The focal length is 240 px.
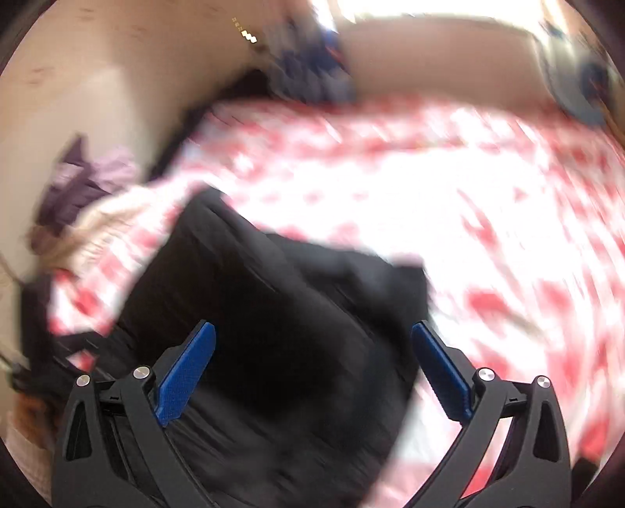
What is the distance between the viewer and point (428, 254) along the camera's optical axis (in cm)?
30.1

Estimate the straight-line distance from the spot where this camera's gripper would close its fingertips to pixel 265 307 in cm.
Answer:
10.1

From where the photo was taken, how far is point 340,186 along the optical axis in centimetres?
48.5

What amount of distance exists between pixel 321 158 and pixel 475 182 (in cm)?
37.6

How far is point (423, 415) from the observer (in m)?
0.17

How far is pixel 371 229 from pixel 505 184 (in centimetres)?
28.0

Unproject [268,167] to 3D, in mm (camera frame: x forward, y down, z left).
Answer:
(620, -241, 122)

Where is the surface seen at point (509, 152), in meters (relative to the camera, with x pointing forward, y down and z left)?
(0.394, -0.247, -0.467)

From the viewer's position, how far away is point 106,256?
0.39 meters

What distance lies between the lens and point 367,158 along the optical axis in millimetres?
529

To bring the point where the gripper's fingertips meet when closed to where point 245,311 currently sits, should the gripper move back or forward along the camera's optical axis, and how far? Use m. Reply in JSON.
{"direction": "forward", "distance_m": 0.091}

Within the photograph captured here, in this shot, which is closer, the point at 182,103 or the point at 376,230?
the point at 376,230

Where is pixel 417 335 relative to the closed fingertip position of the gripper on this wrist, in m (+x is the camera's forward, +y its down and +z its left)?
(-0.028, 0.000, -0.047)

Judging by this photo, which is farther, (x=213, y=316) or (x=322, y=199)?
(x=322, y=199)

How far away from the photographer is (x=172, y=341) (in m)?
0.21

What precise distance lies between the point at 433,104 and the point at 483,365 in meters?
0.73

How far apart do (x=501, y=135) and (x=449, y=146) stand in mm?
164

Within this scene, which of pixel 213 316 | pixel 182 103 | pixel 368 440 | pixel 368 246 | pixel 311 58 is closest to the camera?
pixel 368 440

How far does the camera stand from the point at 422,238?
0.32m

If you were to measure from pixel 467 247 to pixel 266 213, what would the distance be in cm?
38.4

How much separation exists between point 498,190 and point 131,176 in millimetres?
843

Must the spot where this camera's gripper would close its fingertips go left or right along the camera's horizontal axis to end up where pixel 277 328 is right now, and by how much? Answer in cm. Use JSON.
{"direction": "left", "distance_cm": 3.4}

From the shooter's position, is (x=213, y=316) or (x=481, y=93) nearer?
(x=213, y=316)

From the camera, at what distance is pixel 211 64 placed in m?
0.87

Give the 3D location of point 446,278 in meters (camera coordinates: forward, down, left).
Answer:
(0.268, 0.028, -0.165)

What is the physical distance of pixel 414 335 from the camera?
0.10 metres

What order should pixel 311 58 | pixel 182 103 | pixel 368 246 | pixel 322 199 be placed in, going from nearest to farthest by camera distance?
pixel 368 246
pixel 322 199
pixel 311 58
pixel 182 103
